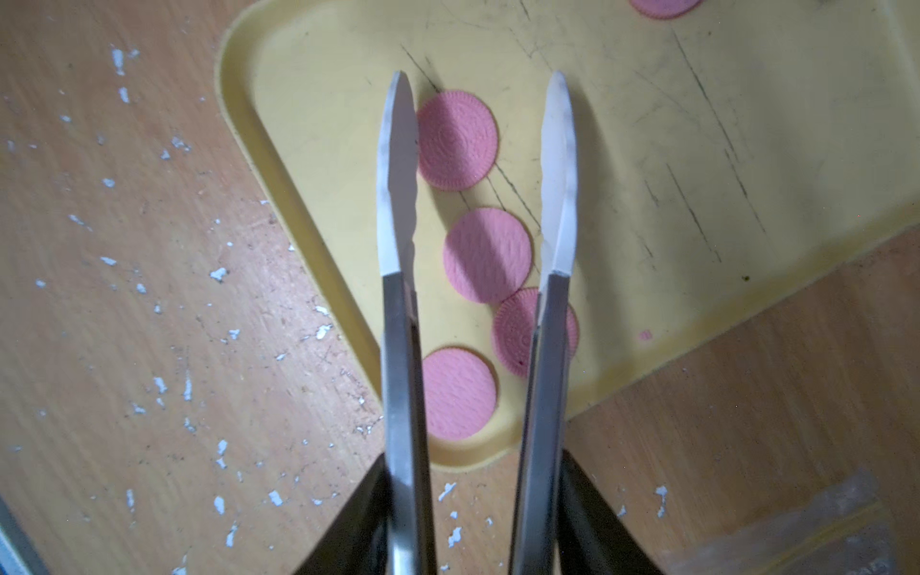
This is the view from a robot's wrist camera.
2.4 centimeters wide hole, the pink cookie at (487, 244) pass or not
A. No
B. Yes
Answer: A
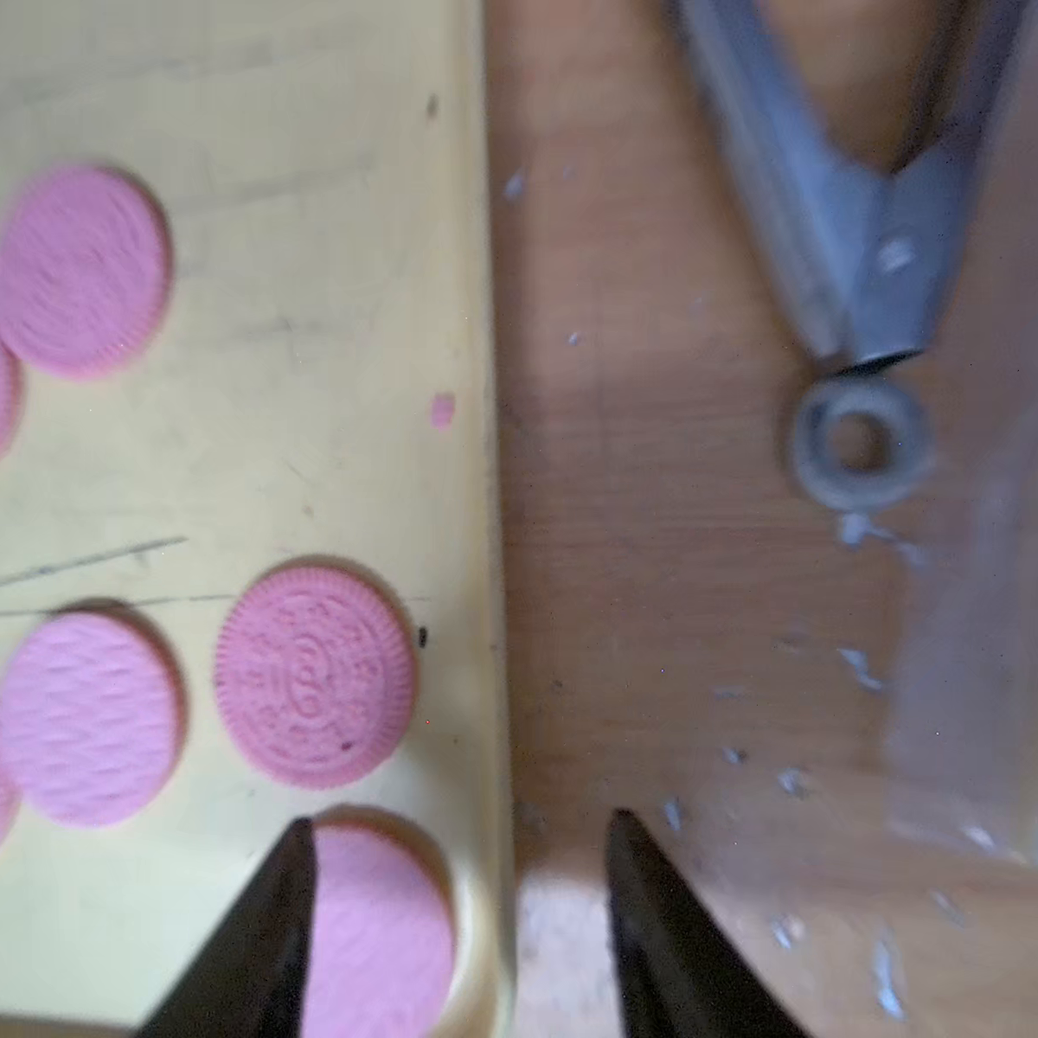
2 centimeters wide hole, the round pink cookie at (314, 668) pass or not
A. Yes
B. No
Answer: B
